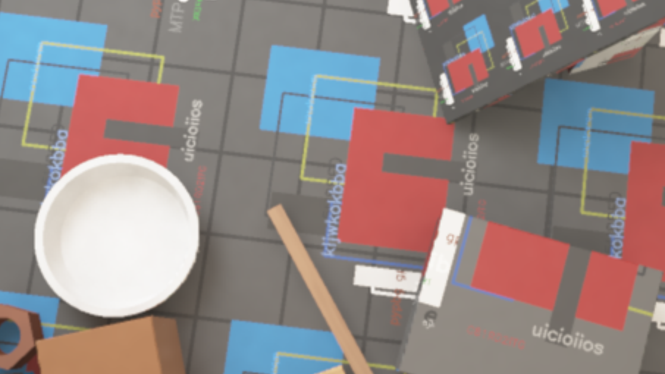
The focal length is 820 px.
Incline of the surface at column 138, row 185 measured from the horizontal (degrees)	2°
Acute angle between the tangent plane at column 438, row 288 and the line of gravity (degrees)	90°
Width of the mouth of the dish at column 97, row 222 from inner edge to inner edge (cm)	9.7 cm
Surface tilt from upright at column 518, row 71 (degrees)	46°
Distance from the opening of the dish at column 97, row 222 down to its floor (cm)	1.9 cm
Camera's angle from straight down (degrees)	11°
